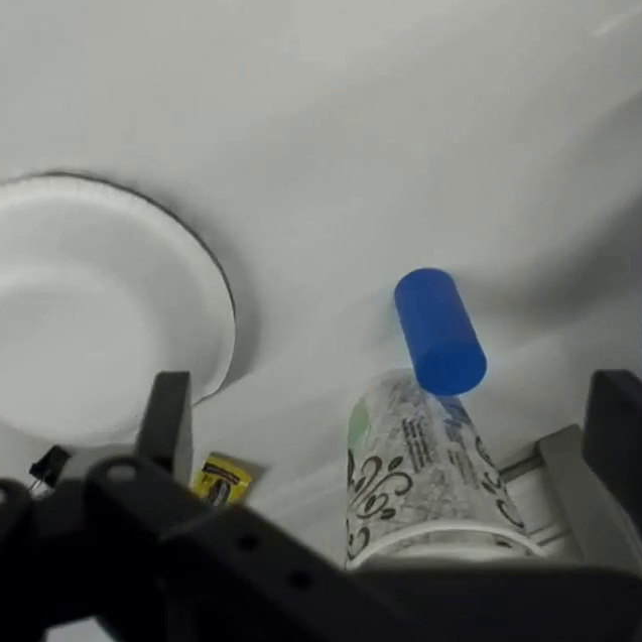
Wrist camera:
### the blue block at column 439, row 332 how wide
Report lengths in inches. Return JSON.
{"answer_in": 1.1}

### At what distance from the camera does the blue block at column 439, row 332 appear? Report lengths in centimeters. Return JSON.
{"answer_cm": 30.6}

